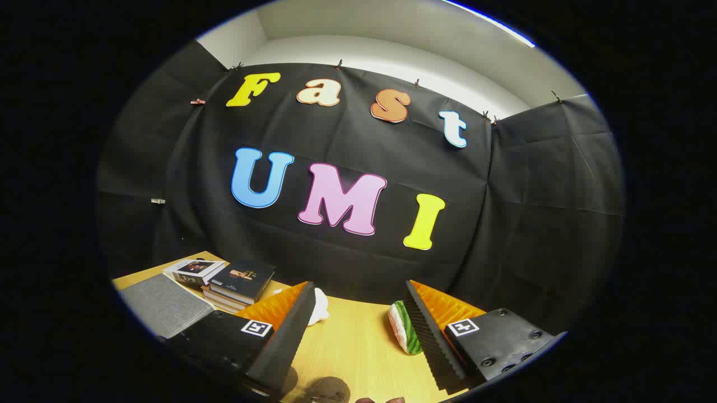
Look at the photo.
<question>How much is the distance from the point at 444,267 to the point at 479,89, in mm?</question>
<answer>Straight-line distance, the point at 444,267 to the point at 479,89: 1574 mm.</answer>
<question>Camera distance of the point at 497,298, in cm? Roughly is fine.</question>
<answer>From where the picture was taken, the point at 497,298 is about 64 cm away.</answer>
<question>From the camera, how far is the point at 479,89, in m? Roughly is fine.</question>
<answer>In camera coordinates, the point at 479,89 has a depth of 0.94 m.</answer>
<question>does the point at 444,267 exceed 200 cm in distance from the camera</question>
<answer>no</answer>
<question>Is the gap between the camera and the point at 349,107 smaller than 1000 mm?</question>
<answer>yes</answer>
